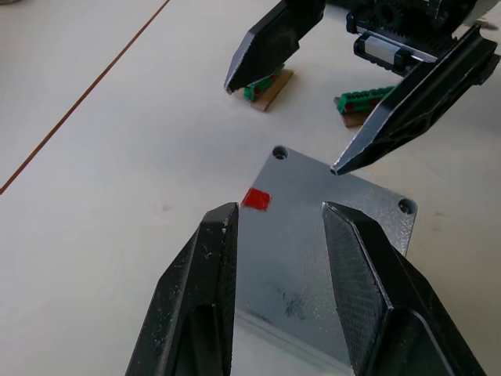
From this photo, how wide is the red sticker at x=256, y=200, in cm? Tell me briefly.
Just about 1.1cm.

